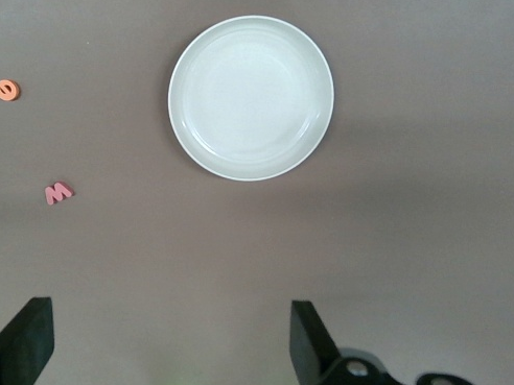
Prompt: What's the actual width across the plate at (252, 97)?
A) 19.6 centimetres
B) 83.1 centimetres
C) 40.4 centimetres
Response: A)

